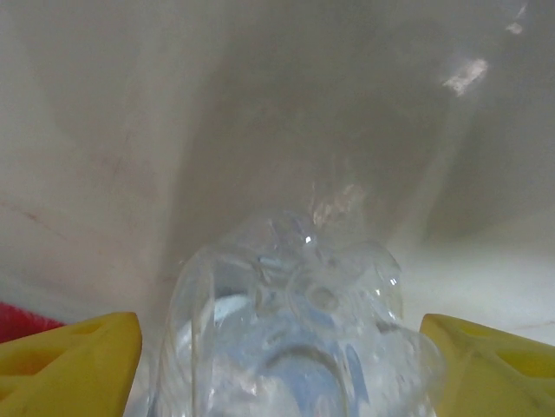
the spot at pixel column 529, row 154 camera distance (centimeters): 8
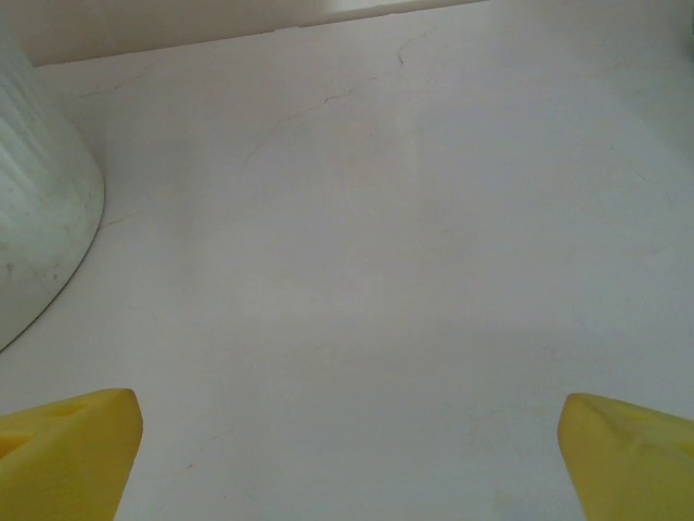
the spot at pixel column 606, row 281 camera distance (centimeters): 17
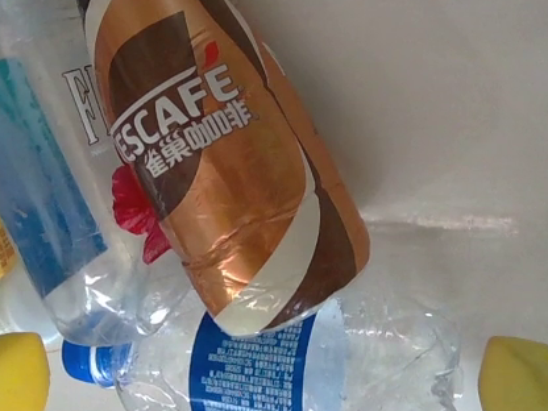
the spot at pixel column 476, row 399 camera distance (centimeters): 22
